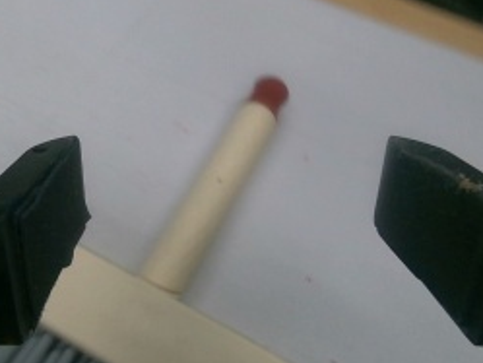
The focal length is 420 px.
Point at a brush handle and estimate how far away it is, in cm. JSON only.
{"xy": [175, 257], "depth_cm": 19.2}
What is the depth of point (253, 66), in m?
0.282
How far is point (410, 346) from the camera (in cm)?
18.7
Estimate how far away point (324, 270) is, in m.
0.202
